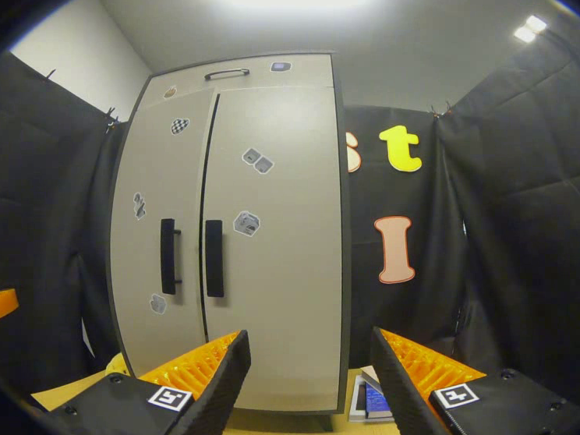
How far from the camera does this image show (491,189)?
68.3 centimetres

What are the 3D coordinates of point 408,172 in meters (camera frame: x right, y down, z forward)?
(0.509, -0.235, 1.026)

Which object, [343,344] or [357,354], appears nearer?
[343,344]

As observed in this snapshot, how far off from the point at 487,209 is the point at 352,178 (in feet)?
1.817

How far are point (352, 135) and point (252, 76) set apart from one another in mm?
695

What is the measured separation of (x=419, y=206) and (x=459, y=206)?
7.33 inches

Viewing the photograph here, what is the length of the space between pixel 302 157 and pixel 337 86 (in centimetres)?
21.1

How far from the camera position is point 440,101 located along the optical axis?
106.4cm

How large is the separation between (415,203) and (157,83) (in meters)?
1.047

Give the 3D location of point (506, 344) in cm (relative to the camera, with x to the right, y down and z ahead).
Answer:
(76.0, 47.3, 53.9)

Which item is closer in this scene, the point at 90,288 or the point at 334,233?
the point at 334,233

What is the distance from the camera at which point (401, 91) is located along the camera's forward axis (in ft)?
3.709

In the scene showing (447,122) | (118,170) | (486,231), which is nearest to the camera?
(118,170)

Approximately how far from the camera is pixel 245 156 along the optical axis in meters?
0.448

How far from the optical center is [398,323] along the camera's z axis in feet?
2.953

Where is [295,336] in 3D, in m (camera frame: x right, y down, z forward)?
(0.009, 0.222, 0.383)

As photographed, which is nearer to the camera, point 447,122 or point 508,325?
point 508,325

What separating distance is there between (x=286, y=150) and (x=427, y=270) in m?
0.843

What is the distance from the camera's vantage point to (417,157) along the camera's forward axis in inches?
41.02

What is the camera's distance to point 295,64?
1.632ft

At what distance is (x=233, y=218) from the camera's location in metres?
0.426

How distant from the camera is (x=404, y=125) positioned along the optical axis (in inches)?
42.77

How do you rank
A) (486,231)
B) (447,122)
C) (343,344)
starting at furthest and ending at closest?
(447,122)
(486,231)
(343,344)
